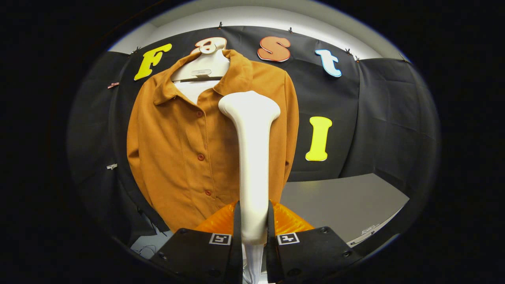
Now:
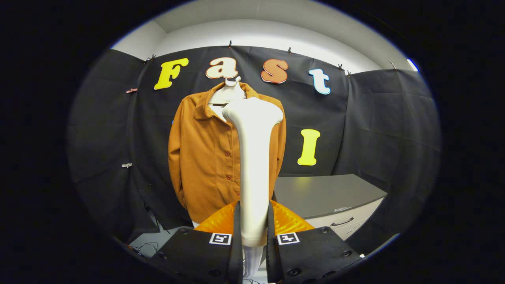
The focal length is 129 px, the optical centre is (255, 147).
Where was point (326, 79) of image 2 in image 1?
[335, 60]
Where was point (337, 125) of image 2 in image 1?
[350, 113]
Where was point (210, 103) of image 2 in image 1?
[177, 80]
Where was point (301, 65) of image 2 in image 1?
[306, 44]
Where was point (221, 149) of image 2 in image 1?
[191, 149]
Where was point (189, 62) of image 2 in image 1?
[172, 47]
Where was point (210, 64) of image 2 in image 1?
[196, 46]
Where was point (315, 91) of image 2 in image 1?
[325, 72]
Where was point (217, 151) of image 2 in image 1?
[185, 152]
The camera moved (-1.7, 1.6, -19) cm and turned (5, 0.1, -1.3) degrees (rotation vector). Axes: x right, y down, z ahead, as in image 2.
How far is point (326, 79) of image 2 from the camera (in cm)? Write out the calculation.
In image 1: (335, 60)
Lens distortion: too large to triangulate
Depth by eye ≈ 81.4 cm
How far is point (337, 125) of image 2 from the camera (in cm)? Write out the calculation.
In image 1: (350, 113)
Lens distortion: too large to triangulate
Depth by eye ≈ 90.1 cm
